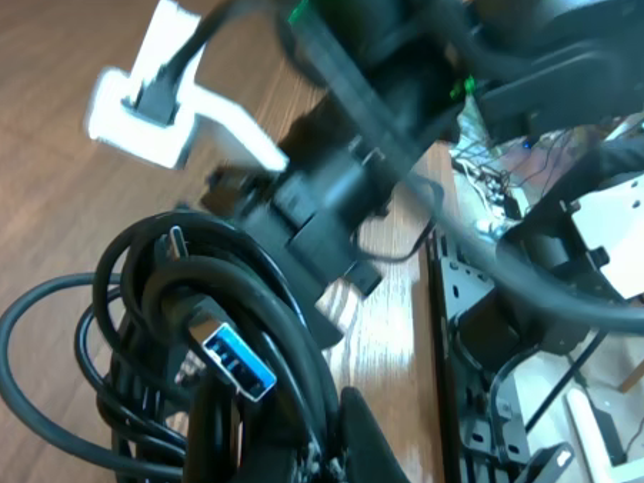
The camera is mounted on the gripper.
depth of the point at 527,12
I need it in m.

0.177

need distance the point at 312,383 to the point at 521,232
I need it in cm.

30.5

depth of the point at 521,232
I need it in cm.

34.5

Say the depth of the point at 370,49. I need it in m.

0.187

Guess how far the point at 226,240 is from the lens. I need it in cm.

10.0

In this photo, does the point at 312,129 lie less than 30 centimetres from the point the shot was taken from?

yes

